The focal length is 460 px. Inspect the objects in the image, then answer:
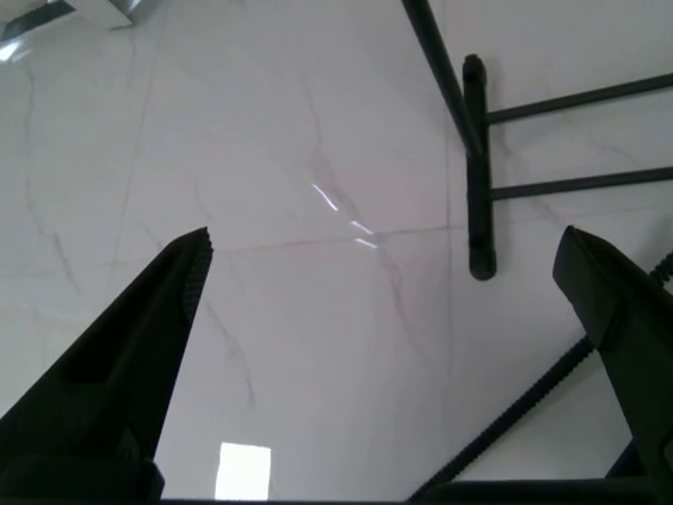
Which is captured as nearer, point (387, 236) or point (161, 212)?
point (387, 236)

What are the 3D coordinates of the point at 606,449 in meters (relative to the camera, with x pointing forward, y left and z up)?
(0.594, -0.358, -0.262)

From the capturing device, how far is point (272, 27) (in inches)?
43.19

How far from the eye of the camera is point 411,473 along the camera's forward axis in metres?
0.69

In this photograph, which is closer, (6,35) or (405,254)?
(405,254)

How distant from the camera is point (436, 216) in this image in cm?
79.0

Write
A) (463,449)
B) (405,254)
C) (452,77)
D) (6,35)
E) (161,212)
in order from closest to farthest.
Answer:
1. (452,77)
2. (463,449)
3. (405,254)
4. (161,212)
5. (6,35)

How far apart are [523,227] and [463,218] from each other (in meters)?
0.10

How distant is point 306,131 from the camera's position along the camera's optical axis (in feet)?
3.18

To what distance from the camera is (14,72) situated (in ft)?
5.06

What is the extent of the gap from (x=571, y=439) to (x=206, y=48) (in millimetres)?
1158

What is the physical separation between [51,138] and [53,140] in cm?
2.2

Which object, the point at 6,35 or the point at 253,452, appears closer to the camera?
the point at 253,452

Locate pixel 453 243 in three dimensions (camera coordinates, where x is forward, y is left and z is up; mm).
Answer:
(764, -195, 15)

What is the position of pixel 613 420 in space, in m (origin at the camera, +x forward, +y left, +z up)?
(0.597, -0.369, -0.224)

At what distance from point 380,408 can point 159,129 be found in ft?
2.88

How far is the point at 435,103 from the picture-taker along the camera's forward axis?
2.815 ft

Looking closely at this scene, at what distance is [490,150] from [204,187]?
624 millimetres

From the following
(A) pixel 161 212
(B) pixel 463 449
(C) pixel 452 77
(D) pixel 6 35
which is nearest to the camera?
(C) pixel 452 77

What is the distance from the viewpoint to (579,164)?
2.331 ft

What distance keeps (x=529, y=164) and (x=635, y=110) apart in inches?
6.88

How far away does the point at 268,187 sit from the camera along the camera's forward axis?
38.10 inches

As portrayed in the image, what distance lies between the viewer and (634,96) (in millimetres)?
703
